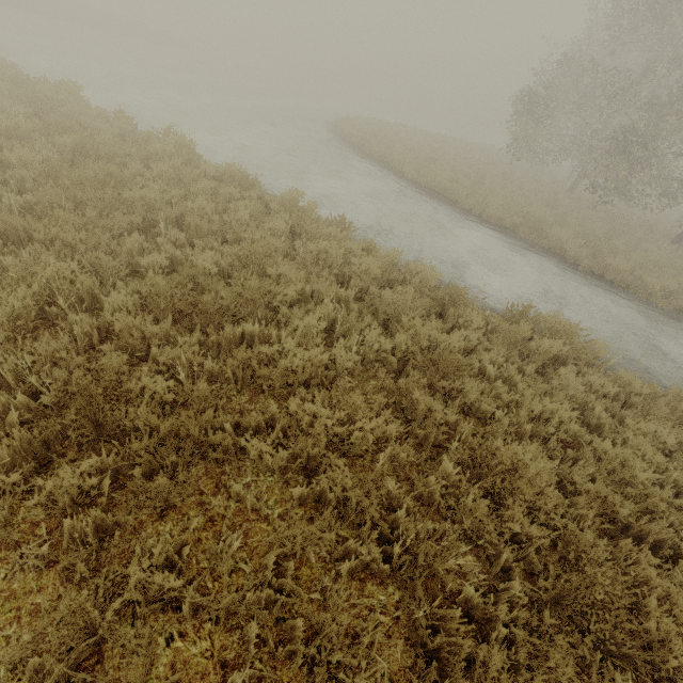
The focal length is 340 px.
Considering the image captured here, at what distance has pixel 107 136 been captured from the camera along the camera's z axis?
26.1 ft

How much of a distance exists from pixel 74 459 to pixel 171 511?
3.29 ft

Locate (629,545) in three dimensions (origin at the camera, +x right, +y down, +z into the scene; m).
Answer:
(2.73, 1.94, 3.24)

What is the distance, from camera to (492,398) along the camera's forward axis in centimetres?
486

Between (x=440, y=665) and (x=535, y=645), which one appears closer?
(x=440, y=665)

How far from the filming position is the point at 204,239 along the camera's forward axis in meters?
5.86

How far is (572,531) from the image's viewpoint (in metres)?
3.41

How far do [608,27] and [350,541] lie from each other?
24.5 meters

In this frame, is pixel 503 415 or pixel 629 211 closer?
pixel 503 415

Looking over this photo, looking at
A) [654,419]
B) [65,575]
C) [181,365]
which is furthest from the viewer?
[654,419]

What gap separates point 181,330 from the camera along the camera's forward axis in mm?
4199

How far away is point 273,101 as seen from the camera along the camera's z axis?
80.3 feet

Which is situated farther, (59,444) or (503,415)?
(503,415)

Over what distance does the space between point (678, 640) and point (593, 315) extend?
8003mm

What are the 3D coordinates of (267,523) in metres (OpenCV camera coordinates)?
(-0.65, 1.60, 3.00)

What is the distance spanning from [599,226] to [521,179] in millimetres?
8266

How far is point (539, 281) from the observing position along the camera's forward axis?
32.2ft

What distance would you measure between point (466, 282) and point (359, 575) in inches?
281

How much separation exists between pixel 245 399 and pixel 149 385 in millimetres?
1034

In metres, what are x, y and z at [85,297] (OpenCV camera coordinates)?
(-3.17, -0.55, 4.23)

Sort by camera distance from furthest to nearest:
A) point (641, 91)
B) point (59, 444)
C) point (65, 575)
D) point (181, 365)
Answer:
point (641, 91) → point (181, 365) → point (59, 444) → point (65, 575)

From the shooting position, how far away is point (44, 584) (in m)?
2.34
